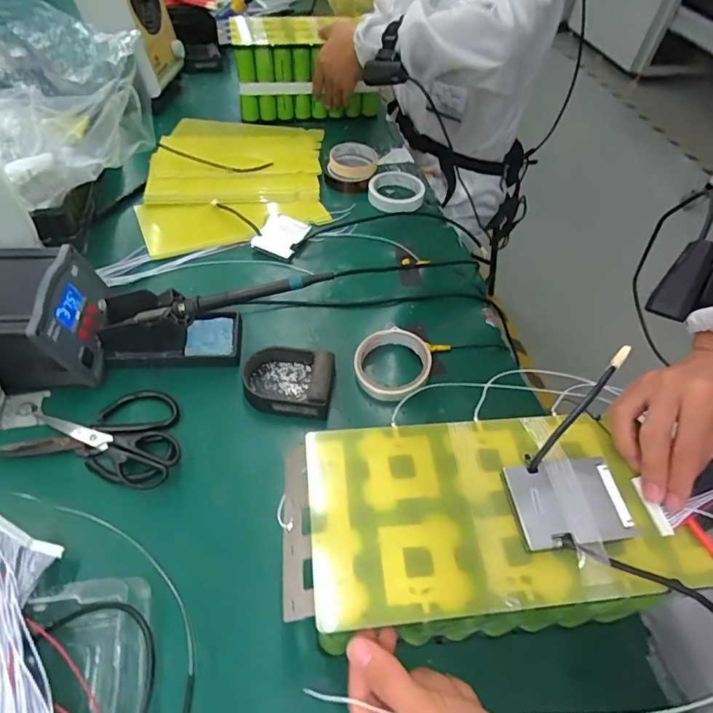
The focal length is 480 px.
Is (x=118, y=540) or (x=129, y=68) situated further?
(x=129, y=68)

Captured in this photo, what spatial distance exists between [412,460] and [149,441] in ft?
0.955

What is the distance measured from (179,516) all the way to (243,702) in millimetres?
168

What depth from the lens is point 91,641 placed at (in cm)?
40.0

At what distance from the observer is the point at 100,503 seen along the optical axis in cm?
47.0

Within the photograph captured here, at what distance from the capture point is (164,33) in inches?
36.09

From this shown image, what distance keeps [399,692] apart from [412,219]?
0.644 meters

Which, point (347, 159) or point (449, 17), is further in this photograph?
point (347, 159)

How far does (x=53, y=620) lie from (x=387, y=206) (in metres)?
0.664

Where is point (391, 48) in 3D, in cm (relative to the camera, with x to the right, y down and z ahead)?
(5.6, -48.5, 76.3)

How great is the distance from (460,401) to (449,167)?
27.59 inches

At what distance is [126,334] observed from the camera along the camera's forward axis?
0.549 meters

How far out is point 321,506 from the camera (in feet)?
1.119

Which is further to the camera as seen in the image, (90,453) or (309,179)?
(309,179)

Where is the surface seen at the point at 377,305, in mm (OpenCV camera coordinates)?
(28, -69, 649)

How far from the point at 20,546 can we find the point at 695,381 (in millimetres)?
555

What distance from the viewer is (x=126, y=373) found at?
22.04 inches

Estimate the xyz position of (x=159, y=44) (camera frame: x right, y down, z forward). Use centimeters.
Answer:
(-36.6, -58.0, 90.3)

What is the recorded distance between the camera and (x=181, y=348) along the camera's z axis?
561 millimetres

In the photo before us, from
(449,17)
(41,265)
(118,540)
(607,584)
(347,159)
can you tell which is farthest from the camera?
(347,159)

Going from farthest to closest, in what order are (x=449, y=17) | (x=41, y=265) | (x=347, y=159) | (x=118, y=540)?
(x=347, y=159)
(x=449, y=17)
(x=41, y=265)
(x=118, y=540)

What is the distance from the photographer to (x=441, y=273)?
0.690m

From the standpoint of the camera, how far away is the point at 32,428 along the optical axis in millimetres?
514
